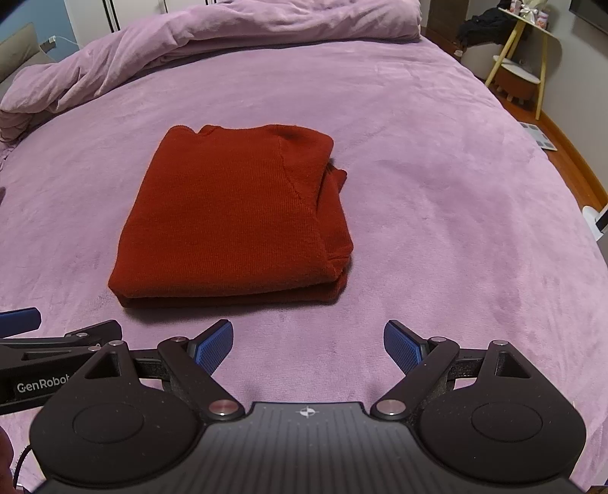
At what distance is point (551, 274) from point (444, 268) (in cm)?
14.3

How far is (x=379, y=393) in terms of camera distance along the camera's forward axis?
0.646 feet

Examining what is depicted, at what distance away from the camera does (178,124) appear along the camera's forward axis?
0.422 m

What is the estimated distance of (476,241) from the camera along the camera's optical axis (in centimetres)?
26.6

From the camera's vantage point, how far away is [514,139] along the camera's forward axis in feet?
1.217

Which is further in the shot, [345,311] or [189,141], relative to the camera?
[189,141]

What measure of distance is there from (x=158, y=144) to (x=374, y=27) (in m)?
0.661

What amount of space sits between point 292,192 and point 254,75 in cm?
42.5

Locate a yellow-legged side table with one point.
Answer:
[543, 70]

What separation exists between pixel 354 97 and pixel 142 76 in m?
0.669

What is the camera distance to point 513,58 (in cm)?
122.6

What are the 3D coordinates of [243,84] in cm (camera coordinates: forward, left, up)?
(48.3, 13.3, 34.8)

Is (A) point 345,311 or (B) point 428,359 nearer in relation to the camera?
(B) point 428,359

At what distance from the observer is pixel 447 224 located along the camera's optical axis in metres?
0.283

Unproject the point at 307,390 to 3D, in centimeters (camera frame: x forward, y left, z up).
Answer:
(20.2, 0.1, -10.2)

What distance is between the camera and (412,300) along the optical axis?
0.782 ft

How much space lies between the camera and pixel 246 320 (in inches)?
9.22
